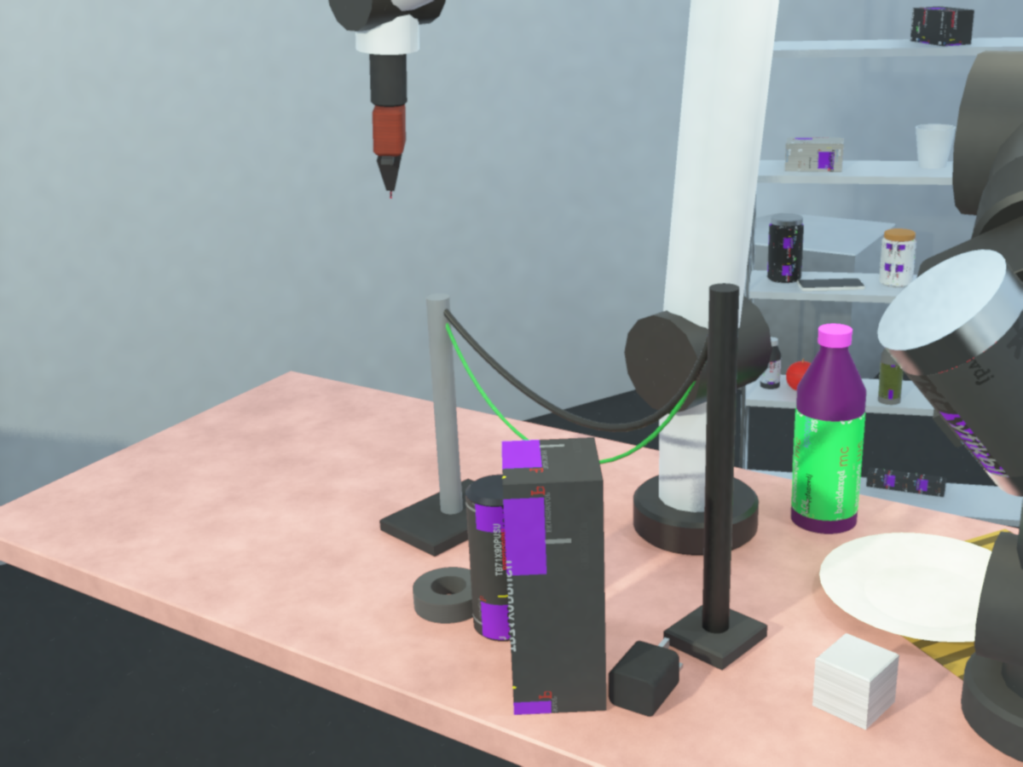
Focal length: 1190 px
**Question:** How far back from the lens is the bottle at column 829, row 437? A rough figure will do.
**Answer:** About 1106 mm from the camera.

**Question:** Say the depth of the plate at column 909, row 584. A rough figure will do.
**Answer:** It's 1044 mm away.

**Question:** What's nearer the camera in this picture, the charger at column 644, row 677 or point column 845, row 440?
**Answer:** The charger at column 644, row 677 is closer.

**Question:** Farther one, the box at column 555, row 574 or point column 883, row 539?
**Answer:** Point column 883, row 539, it's more distant.

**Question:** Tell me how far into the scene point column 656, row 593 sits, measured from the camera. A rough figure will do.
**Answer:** Roughly 1056 mm from the viewpoint.

